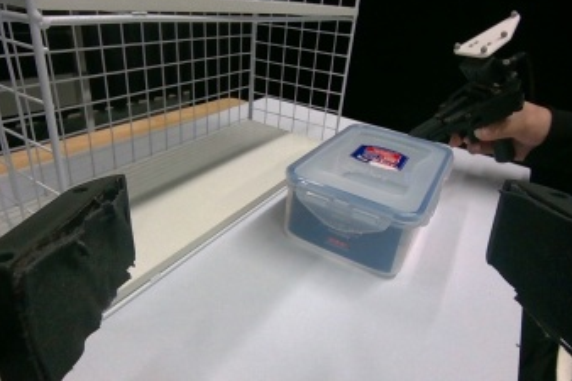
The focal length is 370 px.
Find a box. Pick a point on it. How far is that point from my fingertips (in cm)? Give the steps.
Where the fingertips would meet: at (308, 184), depth ~ 11.2 cm
Box: at (364, 195), depth ~ 30.0 cm
Forward = object depth - fingertip depth = 30.0 - 11.2 = 18.8 cm
Right of the fingertips ~ 6.2 cm
Down from the fingertips ~ 1.2 cm
Straight-line distance = sqrt(forward**2 + right**2 + down**2) = sqrt(18.8**2 + 6.2**2 + 1.2**2) = 19.8 cm
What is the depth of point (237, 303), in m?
0.27
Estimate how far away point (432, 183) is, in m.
0.33
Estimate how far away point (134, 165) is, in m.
0.42
